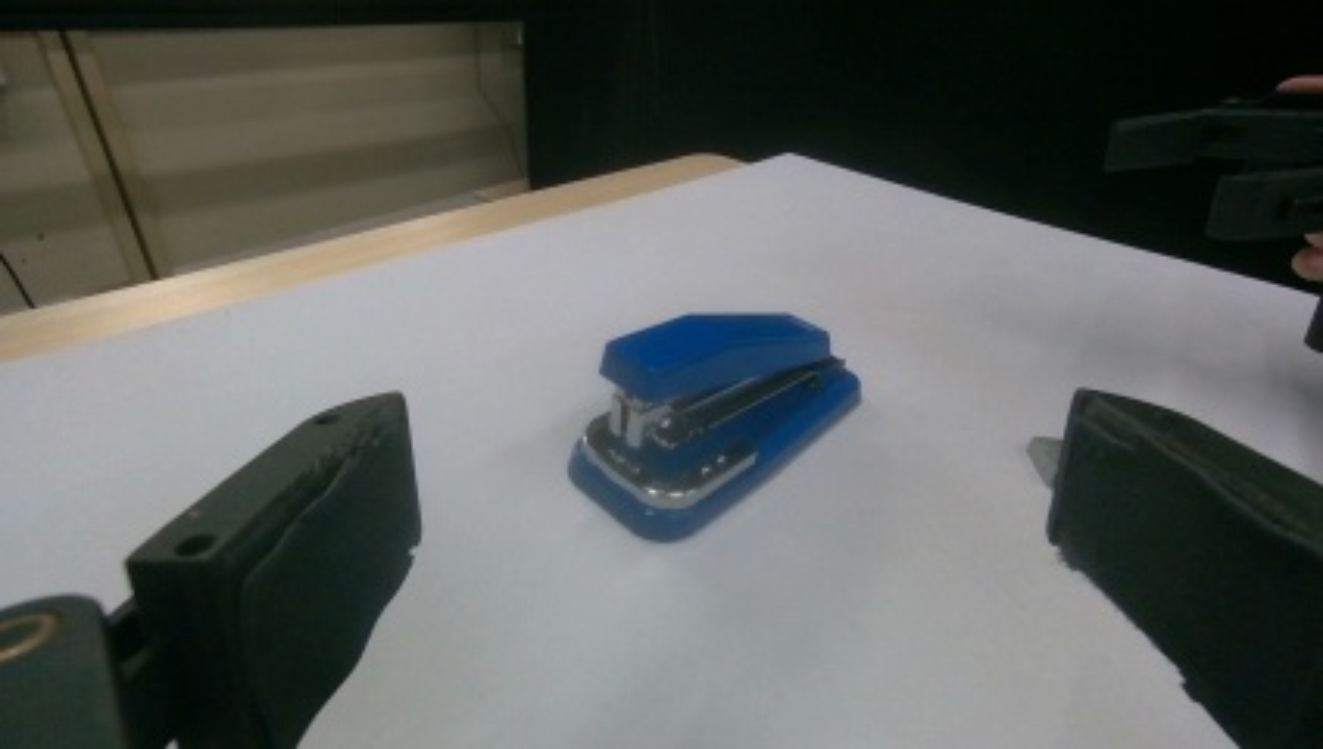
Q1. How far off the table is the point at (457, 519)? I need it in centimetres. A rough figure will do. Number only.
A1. 0

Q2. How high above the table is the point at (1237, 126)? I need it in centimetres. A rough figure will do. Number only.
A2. 12

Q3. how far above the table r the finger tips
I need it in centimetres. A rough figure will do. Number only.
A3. 10

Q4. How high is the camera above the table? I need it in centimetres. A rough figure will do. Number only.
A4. 17

